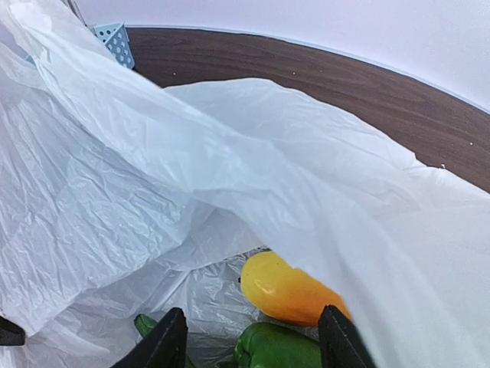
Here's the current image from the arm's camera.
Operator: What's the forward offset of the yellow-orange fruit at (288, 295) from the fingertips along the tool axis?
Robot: 5.2 centimeters ahead.
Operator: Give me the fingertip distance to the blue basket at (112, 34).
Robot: Looks like 37.4 centimeters.
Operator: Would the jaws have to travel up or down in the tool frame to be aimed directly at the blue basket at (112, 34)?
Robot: For pointing at the blue basket at (112, 34), the required vertical shift in the gripper's own frame is up.
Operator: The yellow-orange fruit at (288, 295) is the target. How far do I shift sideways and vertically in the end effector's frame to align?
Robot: It's 2.4 centimeters to the right and 4.4 centimeters down in the gripper's frame.
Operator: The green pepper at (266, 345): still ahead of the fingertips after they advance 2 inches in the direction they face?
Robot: No.
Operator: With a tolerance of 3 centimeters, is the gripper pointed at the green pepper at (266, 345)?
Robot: No.
